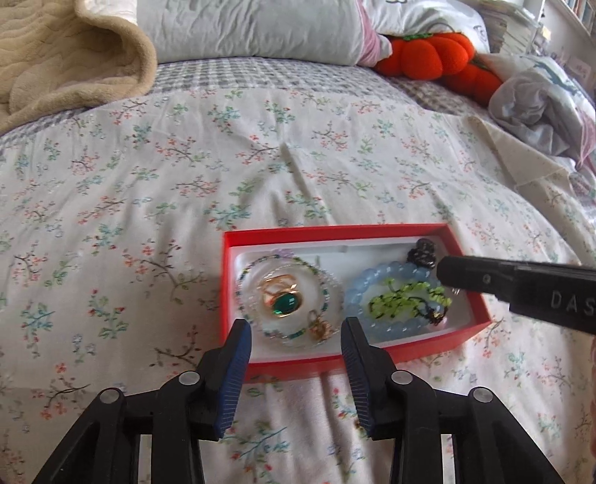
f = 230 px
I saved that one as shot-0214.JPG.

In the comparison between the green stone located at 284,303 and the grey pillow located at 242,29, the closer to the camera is the green stone.
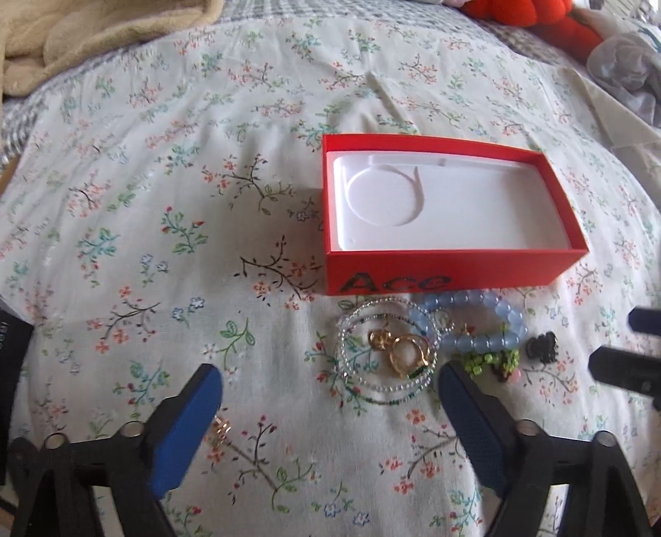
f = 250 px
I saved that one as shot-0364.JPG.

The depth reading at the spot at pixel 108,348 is 0.167 metres.
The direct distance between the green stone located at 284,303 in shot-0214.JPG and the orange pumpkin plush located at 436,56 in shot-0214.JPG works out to 0.801 metres.
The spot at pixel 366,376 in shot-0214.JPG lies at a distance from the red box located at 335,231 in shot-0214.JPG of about 0.132 metres.
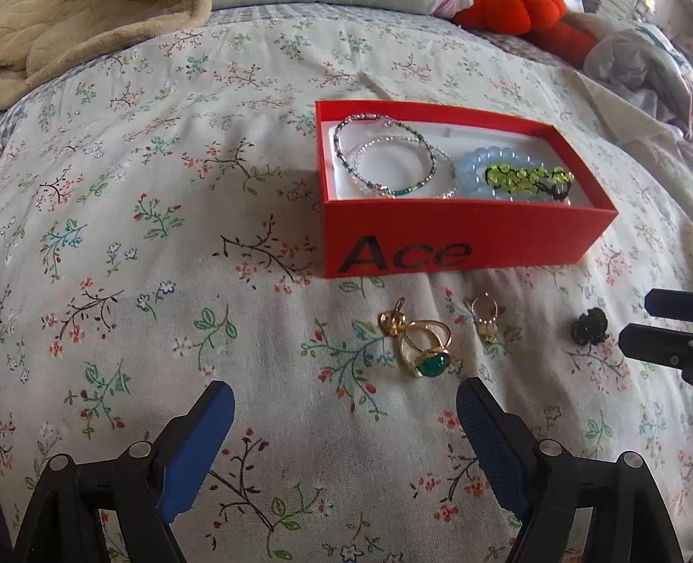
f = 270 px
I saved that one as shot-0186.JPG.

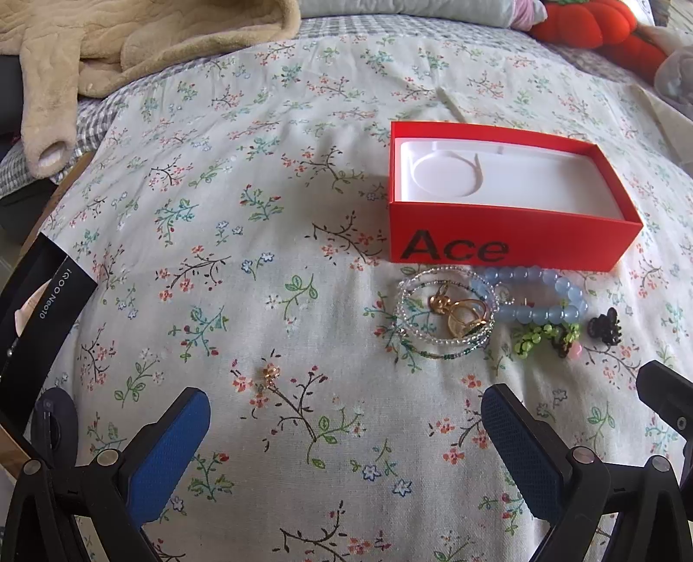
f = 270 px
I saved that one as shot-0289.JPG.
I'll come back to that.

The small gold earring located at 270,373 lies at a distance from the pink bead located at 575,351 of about 0.190 metres.
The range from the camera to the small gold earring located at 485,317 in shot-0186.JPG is 0.170 metres.
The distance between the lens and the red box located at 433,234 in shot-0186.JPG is 0.149 metres.
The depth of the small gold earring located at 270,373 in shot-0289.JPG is 0.182 metres.
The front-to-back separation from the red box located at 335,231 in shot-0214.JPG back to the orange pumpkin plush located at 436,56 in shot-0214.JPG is 0.357 metres.
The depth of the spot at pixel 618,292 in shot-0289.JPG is 0.181 metres.
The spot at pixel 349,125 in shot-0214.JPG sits 0.396 metres from the camera.
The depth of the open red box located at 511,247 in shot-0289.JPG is 0.187 metres.
